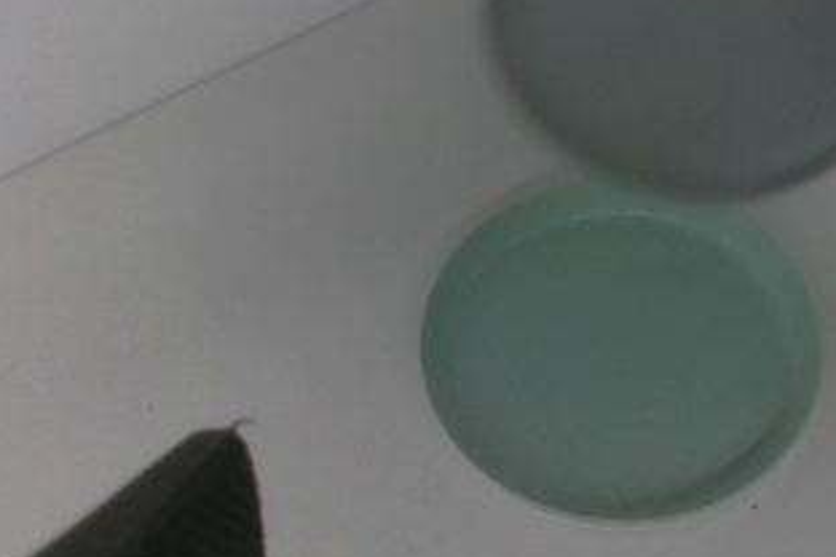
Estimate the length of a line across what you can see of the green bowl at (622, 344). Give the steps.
True size ≈ 18.9 cm
Edge pixels: (424, 319), (813, 396)
Apparent size = √((813 - 424)² + (396 - 319)²) = 397 px
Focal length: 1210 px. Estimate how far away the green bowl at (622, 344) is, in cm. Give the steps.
Distance from the camera = focal length · true size / apparent size = 1210 · 18.9 / 397 = 57.6 cm
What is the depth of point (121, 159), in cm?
67.2
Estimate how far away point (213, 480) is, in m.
0.105
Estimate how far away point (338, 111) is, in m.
0.698
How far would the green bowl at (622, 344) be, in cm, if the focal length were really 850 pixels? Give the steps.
Distance from the camera = focal length · true size / apparent size = 850 · 18.9 / 397 = 40.5 cm
